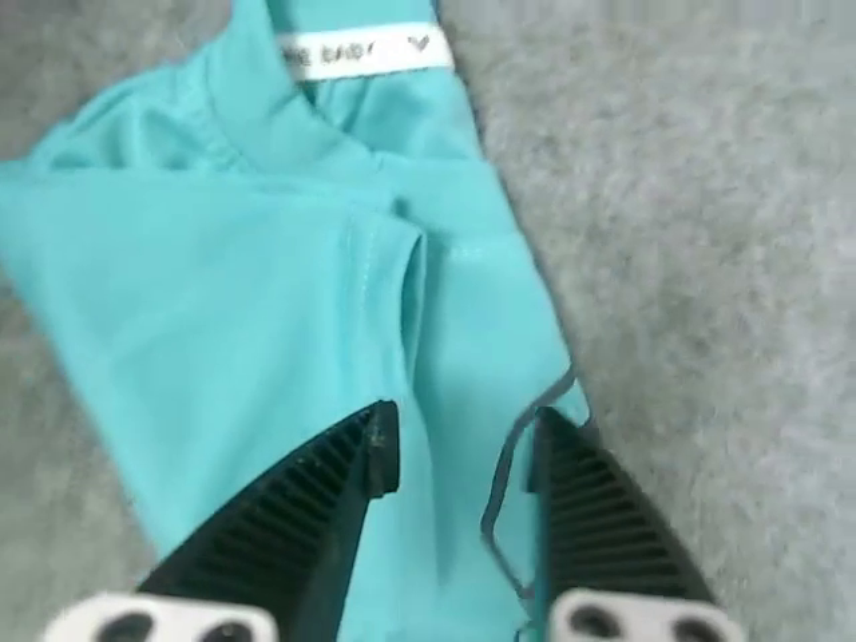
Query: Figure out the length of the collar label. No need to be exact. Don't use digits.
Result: forty-two millimetres
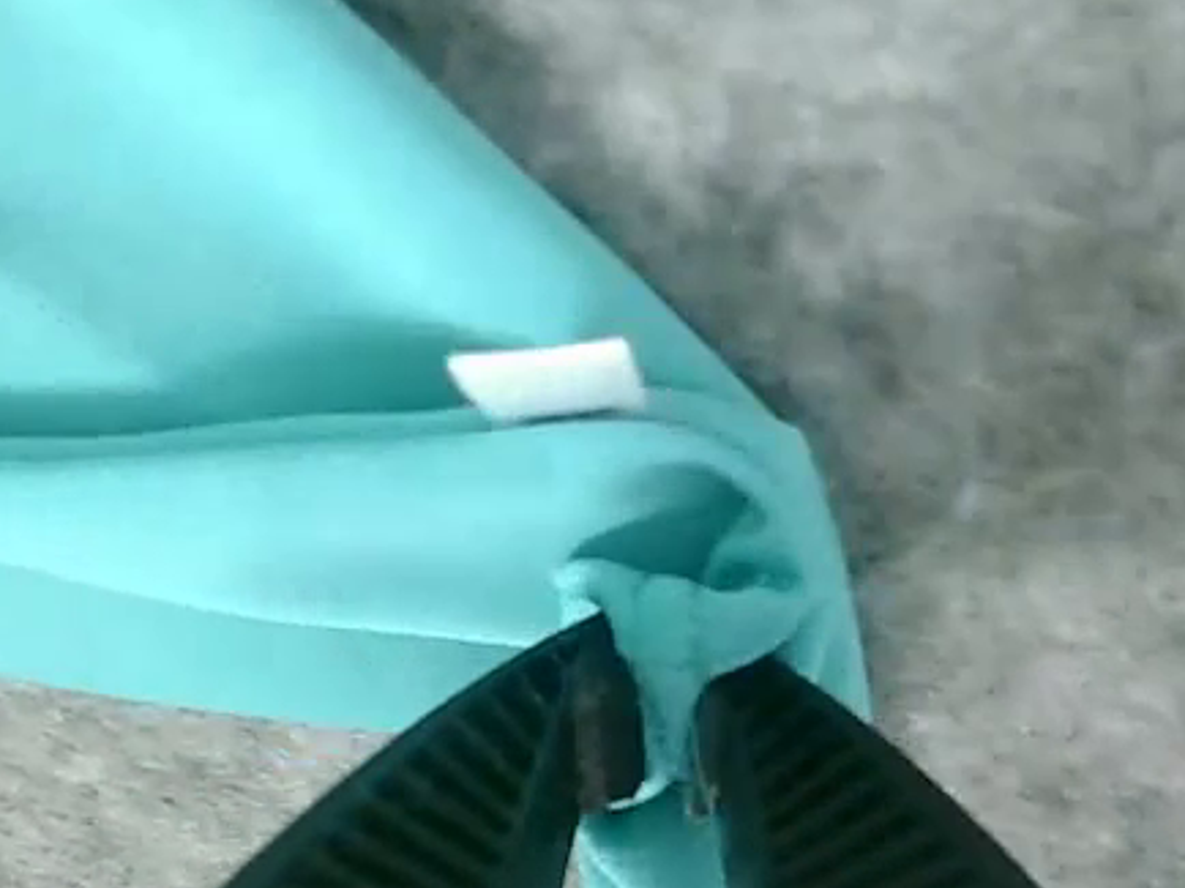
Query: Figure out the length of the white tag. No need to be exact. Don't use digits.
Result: eighteen millimetres
